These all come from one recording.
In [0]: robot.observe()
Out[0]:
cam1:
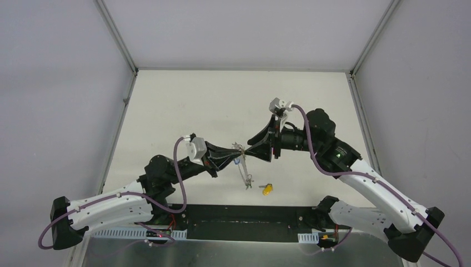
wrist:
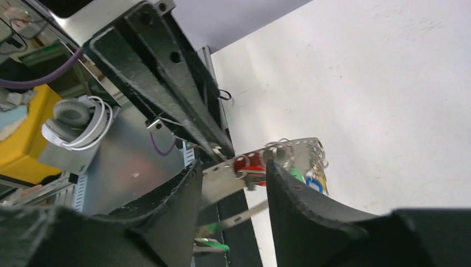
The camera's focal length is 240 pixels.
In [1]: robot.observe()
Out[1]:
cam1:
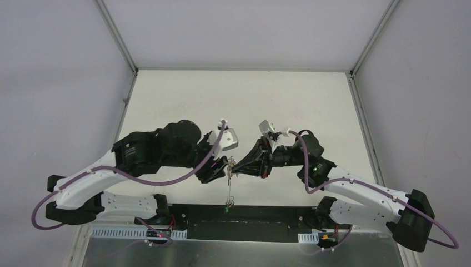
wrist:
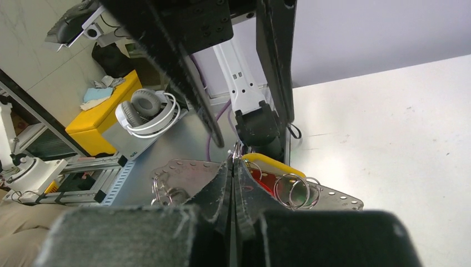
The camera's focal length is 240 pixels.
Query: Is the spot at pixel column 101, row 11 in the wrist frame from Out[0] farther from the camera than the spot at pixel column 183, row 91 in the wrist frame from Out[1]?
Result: Yes
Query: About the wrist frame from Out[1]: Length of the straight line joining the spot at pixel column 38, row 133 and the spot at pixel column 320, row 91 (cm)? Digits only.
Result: 264.7
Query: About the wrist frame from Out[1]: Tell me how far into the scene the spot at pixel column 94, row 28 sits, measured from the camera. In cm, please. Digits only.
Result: 65.5
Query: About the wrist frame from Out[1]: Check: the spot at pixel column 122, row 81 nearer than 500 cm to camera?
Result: Yes
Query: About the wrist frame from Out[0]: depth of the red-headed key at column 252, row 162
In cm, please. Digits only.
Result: 18.1
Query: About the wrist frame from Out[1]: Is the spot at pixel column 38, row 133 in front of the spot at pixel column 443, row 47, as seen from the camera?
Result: No
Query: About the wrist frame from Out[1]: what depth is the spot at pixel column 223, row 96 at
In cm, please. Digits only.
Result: 81.2
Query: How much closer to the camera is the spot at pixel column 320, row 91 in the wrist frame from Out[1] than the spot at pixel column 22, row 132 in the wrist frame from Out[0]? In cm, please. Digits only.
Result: 130.4
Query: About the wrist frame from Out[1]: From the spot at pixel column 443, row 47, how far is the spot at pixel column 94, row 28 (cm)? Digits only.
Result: 92.6
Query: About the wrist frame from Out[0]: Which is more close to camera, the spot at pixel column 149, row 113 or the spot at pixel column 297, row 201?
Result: spot at pixel column 297, row 201
